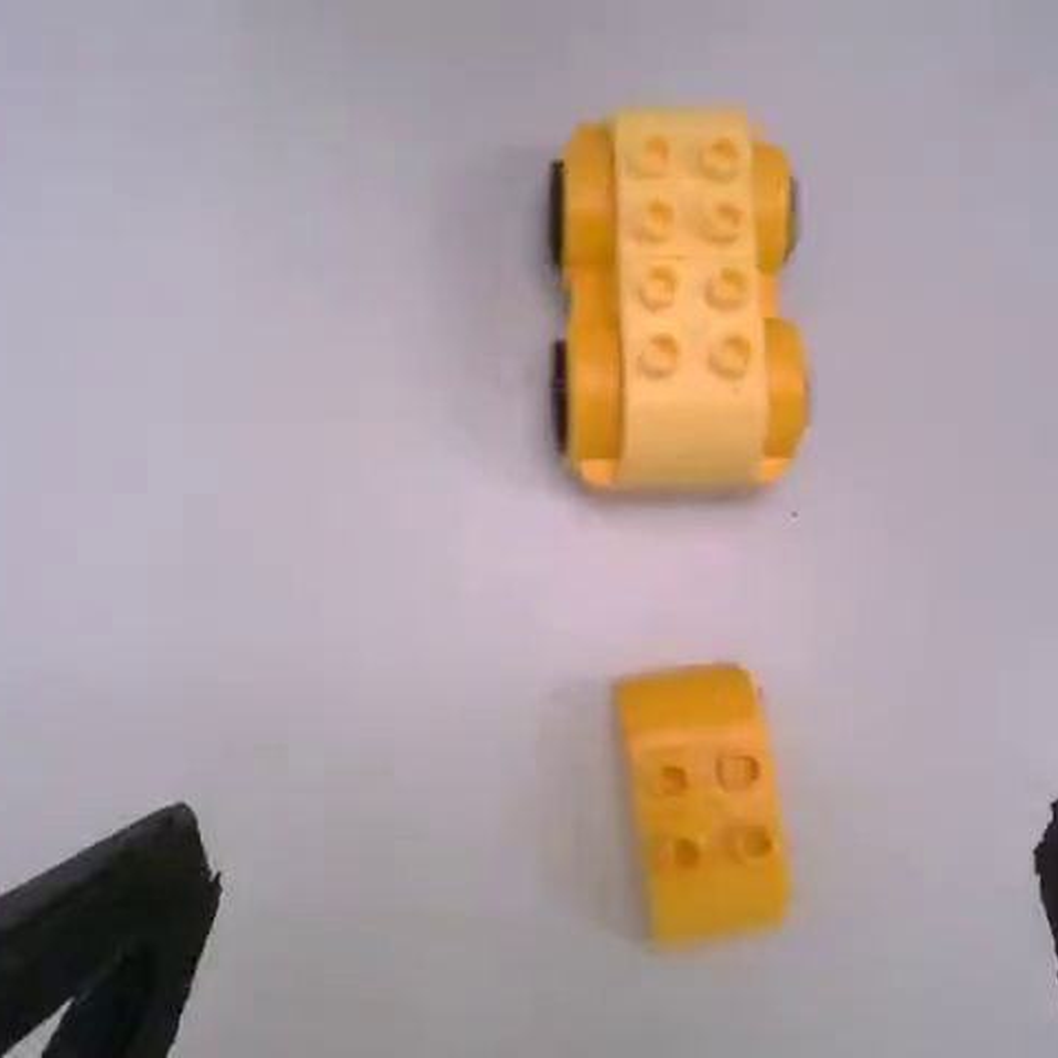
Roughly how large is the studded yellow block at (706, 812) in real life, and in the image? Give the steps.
True span: about 6.0 cm
Endpoints: (685, 668), (725, 934)
Span in pixels = sqrt((725 - 685)^2 + (934 - 668)^2) = 269 px
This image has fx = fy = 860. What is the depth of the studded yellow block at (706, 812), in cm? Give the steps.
Distance from the camera = focal length * true span / span in pixels = 860 * 6.0 / 269 = 19.2 cm
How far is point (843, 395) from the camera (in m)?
0.233
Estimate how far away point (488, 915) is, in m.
0.202
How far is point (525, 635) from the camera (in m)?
0.213
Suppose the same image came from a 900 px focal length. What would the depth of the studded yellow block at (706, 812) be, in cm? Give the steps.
Distance from the camera = focal length * true span / span in pixels = 900 * 6.0 / 269 = 20.1 cm
